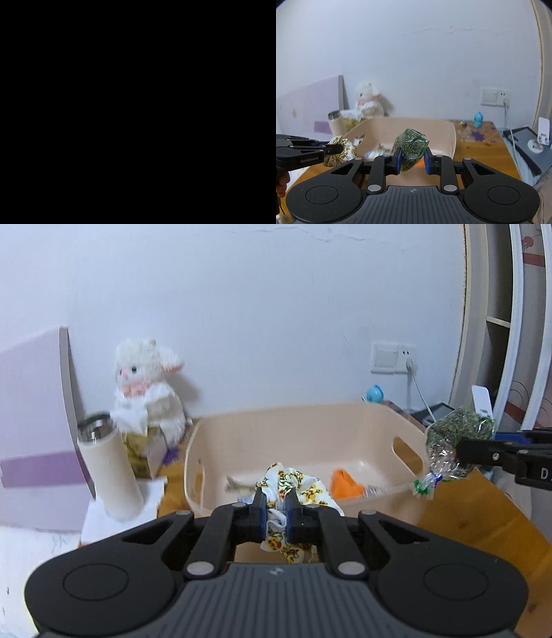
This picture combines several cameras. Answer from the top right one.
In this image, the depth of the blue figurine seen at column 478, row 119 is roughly 53.8 cm.
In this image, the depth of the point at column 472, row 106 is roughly 59.9 cm.
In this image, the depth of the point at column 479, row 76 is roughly 52.7 cm.
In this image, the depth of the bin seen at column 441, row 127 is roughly 39.0 cm.
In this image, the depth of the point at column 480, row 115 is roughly 53.1 cm.
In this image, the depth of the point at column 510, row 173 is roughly 28.6 cm.
